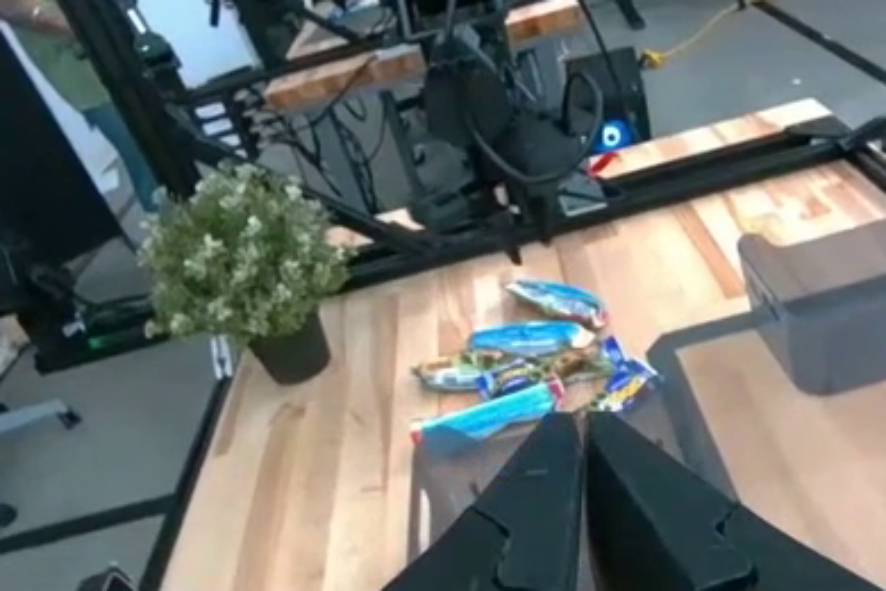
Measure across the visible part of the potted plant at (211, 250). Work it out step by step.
Physical span ≈ 16.9 cm
Edge pixels: (148, 225), (325, 296)
Span in the image = √((325 - 148)² + (296 - 225)²) = 191 px
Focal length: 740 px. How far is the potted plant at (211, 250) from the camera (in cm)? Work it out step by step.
Depth = focal length × physical span / span in the image = 740 × 16.9 / 191 = 65.5 cm
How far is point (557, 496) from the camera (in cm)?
7.7
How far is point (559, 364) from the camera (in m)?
0.649
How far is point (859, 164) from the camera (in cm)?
82.6
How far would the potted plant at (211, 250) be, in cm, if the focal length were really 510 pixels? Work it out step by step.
Depth = focal length × physical span / span in the image = 510 × 16.9 / 191 = 45.1 cm
